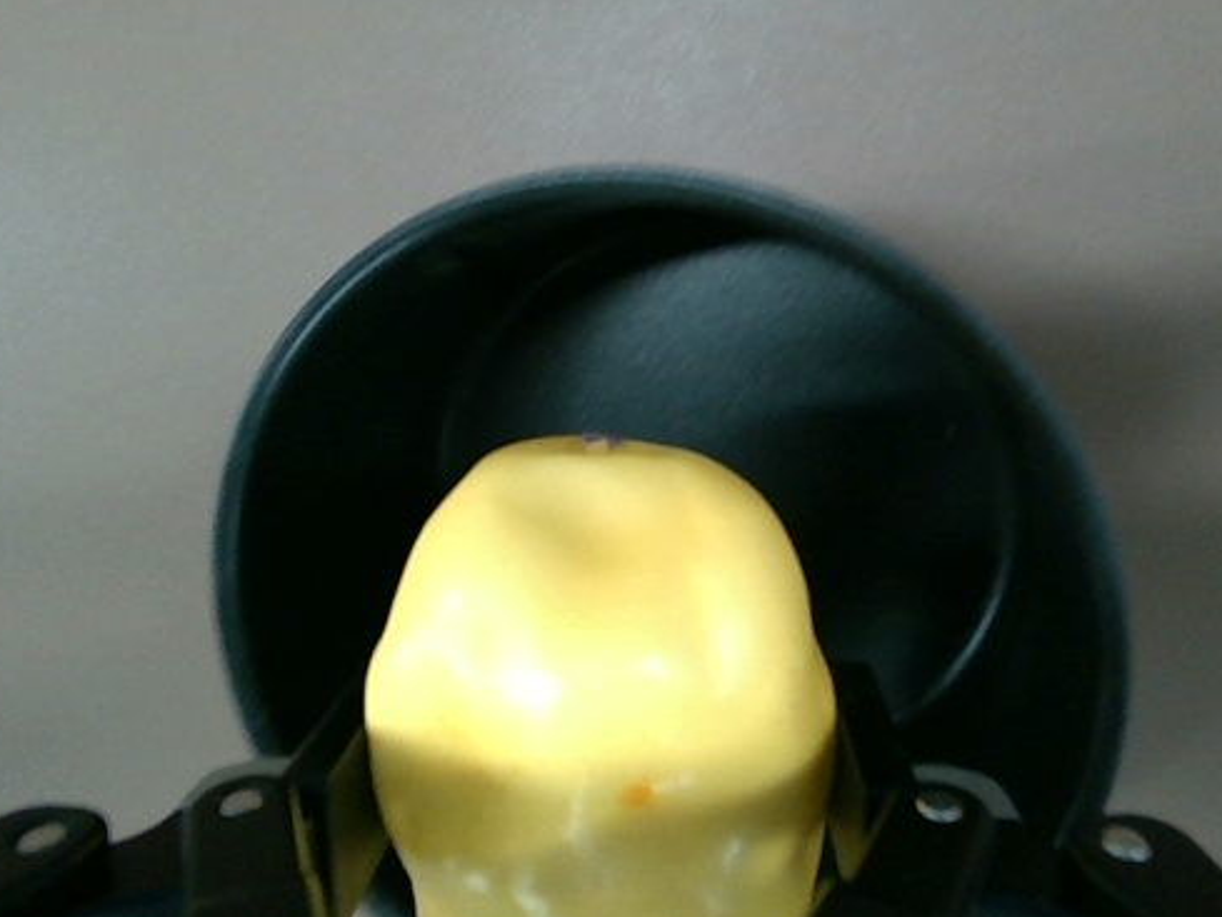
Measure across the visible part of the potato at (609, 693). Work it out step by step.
Actual span ≈ 6.5 cm
Opposite edges: (366, 693), (833, 693)
Apparent span = 833 - 366 = 467 px
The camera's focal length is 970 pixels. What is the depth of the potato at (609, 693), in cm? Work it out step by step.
Depth = focal length * actual span / apparent span = 970 * 6.5 / 467 = 13.5 cm
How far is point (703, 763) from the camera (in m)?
0.125
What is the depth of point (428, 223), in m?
0.168
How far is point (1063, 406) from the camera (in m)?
0.230
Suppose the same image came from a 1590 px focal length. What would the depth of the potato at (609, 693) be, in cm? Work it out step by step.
Depth = focal length * actual span / apparent span = 1590 * 6.5 / 467 = 22.1 cm
